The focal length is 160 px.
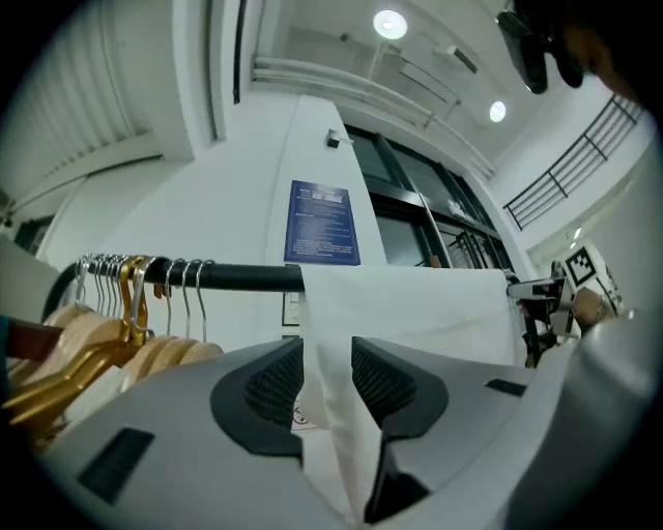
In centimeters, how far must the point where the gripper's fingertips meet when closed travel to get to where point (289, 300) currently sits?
41.6

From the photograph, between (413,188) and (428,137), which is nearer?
(413,188)

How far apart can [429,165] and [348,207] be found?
12.097 feet

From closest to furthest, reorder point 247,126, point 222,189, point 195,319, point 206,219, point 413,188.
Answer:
point 195,319, point 206,219, point 222,189, point 247,126, point 413,188

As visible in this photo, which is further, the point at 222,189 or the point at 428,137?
the point at 428,137

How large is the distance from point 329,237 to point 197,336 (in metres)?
0.591

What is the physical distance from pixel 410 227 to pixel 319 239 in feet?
4.519

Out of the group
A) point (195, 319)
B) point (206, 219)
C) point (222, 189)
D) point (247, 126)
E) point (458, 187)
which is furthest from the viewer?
point (458, 187)

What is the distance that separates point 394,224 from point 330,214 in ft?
3.511

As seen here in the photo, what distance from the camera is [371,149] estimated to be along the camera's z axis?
2303 mm

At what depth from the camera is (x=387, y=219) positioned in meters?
1.514

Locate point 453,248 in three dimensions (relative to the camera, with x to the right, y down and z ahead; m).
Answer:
(1.475, -0.156, 1.592)

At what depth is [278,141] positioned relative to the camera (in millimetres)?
899

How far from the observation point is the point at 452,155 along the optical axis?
2768 millimetres

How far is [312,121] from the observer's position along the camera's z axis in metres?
1.202

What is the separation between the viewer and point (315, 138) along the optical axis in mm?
1031

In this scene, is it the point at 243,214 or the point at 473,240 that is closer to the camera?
the point at 243,214

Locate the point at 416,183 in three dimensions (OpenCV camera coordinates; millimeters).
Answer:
(1419, -1280, 2211)

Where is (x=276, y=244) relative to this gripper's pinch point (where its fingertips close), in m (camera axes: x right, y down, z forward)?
(-0.208, -0.118, 0.455)

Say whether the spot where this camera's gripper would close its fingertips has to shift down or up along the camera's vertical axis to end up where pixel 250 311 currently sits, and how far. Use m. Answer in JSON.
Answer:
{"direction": "down", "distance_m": 0.100}

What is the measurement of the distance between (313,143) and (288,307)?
1.127 meters

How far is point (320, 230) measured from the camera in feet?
2.112

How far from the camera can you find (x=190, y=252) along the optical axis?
46.5cm

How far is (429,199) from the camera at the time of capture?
1652 millimetres

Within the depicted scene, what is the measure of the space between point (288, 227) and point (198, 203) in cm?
44.0

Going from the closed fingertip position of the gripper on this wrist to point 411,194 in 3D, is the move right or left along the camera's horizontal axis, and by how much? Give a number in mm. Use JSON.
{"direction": "right", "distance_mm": 899}

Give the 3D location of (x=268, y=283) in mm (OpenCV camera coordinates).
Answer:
(-54, 19, 132)
